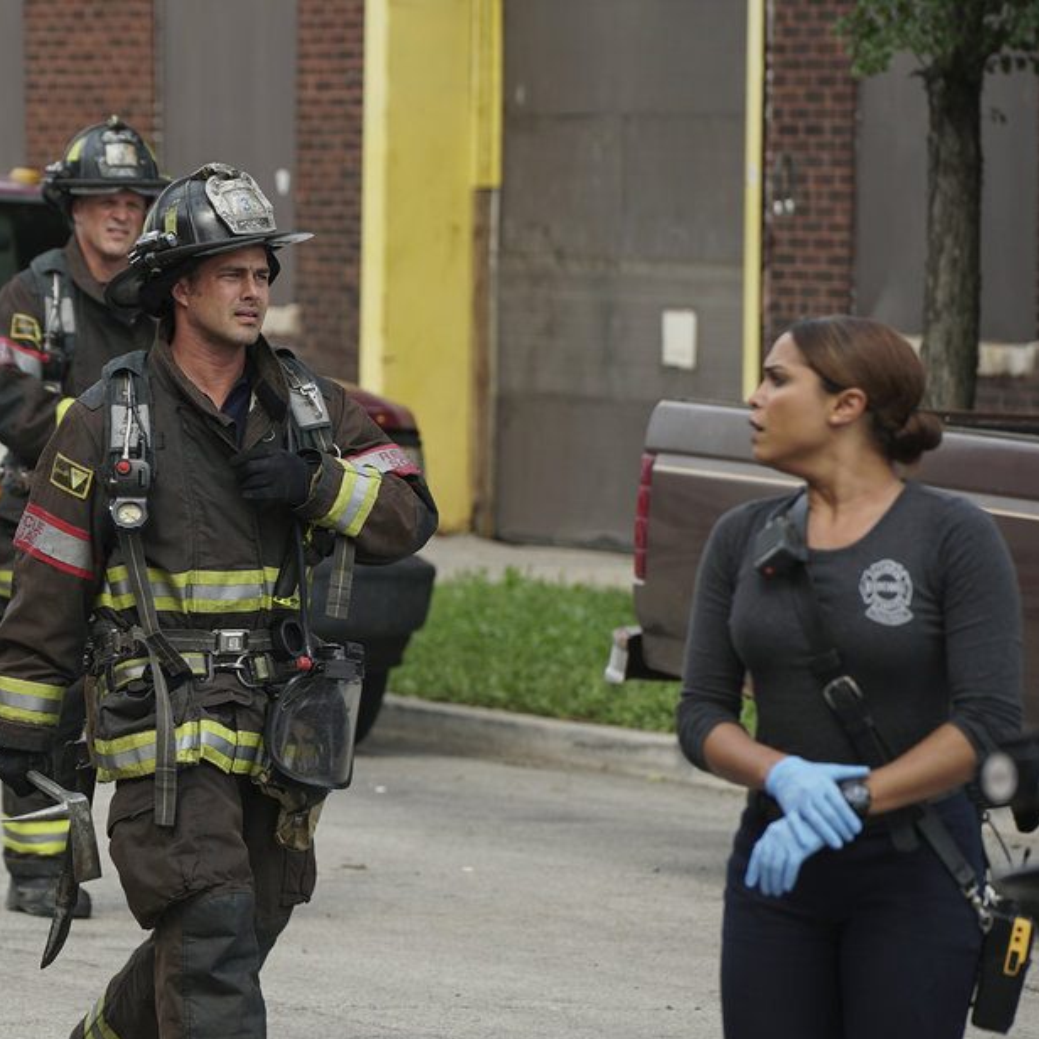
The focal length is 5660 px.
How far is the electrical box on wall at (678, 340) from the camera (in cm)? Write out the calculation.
Endpoints: (678, 309), (678, 369)
Physical size ≈ 35.4 cm
Apparent size = 369 − 309 = 60 px
Distance = focal length × physical size / apparent size = 5660 × 35.4 / 60 = 3339.4 cm
